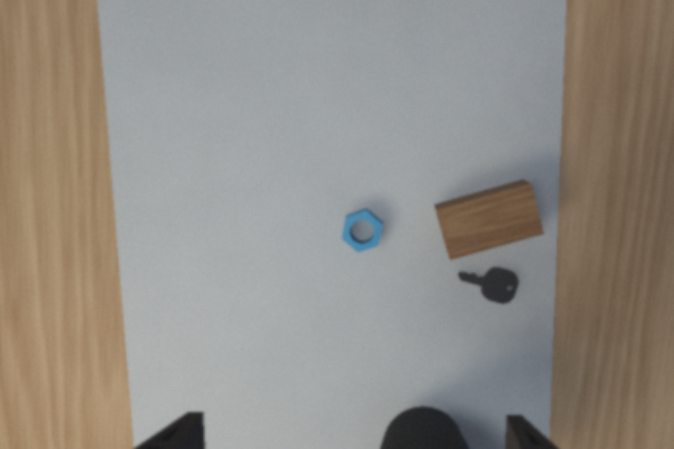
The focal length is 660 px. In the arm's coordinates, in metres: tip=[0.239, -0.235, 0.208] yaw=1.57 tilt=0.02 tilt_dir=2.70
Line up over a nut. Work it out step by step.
Nut: at (354, 240)
Going straight down, the gripper lands at: (379, 230)
Gap right in the picture ~ -0.017 m
Gap up in the picture ~ -0.007 m
Picture right, in the arm's axes = (cos(yaw), sin(yaw)) = (cos(1.57), sin(1.57)) = (0.001, 1.000)
Picture up, in the arm's axes = (-sin(yaw), cos(yaw)) = (-1.000, 0.001)
Move = gap right * picture right + gap up * picture up = -0.017 * (0.001, 1.000) + (-0.007) * (-1.000, 0.001) = (0.007, -0.017) m
Target = tip + move = (0.239, -0.235) + (0.007, -0.017) = (0.246, -0.252) m
Distance to move = sqrt(0.007**2 + (-0.017)**2) = 0.018 m
Lined up already (within 0.02 m)? 0.018 < 0.02, so yes
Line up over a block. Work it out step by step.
Block: at (488, 219)
Going straight down, the gripper lands at: (379, 230)
Gap right in the picture ~ 0.071 m
Gap up in the picture ~ 0.011 m
Picture right, in the arm's axes = (cos(yaw), sin(yaw)) = (cos(1.57), sin(1.57)) = (0.001, 1.000)
Picture up, in the arm's axes = (-sin(yaw), cos(yaw)) = (-1.000, 0.001)
Move = gap right * picture right + gap up * picture up = 0.071 * (0.001, 1.000) + 0.011 * (-1.000, 0.001) = (-0.011, 0.071) m
Target = tip + move = (0.239, -0.235) + (-0.011, 0.071) = (0.228, -0.164) m
Distance to move = sqrt((-0.011)**2 + 0.071**2) = 0.072 m
Lined up already (within 0.02 m)? 0.072 >= 0.02, so no
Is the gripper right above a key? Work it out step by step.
Key: at (494, 283)
Going straight down, the gripper lands at: (379, 230)
Gap right in the picture ~ 0.081 m
Gap up in the picture ~ -0.039 m
Picture right, in the arm's axes = (cos(yaw), sin(yaw)) = (cos(1.57), sin(1.57)) = (0.001, 1.000)
Picture up, in the arm's axes = (-sin(yaw), cos(yaw)) = (-1.000, 0.001)
Move = gap right * picture right + gap up * picture up = 0.081 * (0.001, 1.000) + (-0.039) * (-1.000, 0.001) = (0.039, 0.081) m
Target = tip + move = (0.239, -0.235) + (0.039, 0.081) = (0.278, -0.154) m
Distance to move = sqrt(0.039**2 + 0.081**2) = 0.090 m
Lined up (within 0.02 m)? 0.090 >= 0.02, so no
